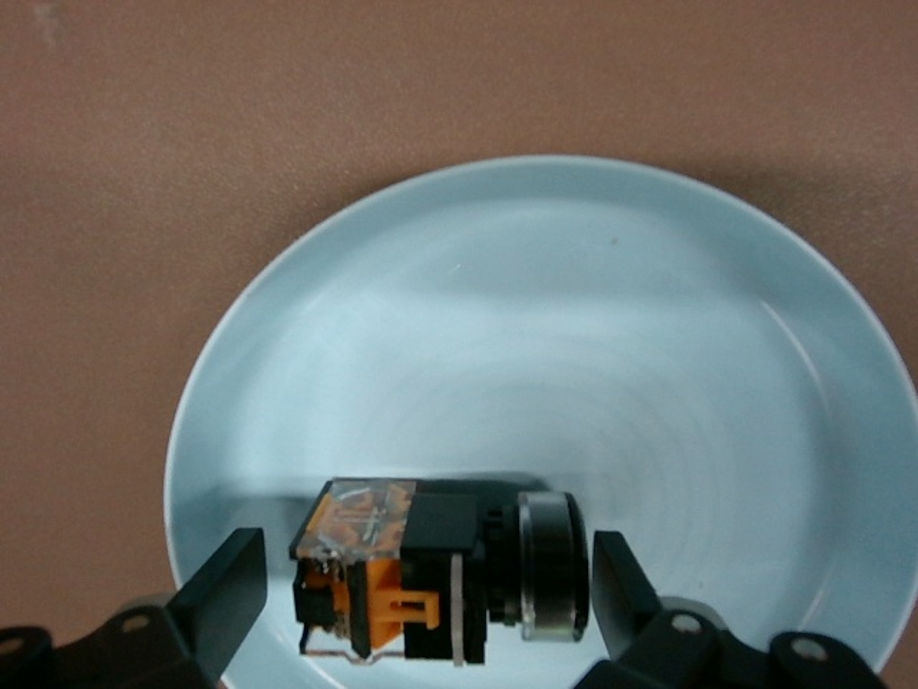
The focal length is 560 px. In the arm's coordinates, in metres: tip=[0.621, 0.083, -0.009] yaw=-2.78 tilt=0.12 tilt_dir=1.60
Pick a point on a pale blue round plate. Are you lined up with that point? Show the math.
Pale blue round plate: pixel (603, 345)
Where the gripper would land: (428, 561)
Offset right in the picture ≈ 0.046 m
Offset up in the picture ≈ 0.067 m
Picture right, in the arm's axes = (cos(yaw), sin(yaw)) = (cos(-2.78), sin(-2.78)) = (-0.935, -0.354)
Picture up, in the arm's axes = (-sin(yaw), cos(yaw)) = (0.354, -0.935)
Move = offset right × picture right + offset up × picture up = 0.046 × (-0.935, -0.354) + 0.067 × (0.354, -0.935) = (-0.019, -0.079) m
New position = tip + move = (0.621, 0.083) + (-0.019, -0.079) = (0.602, 0.004) m
Length of the move = √((-0.019)² + (-0.079)²) = 0.081 m
Lined up (within 0.02 m)? 0.081 ≥ 0.02, so no
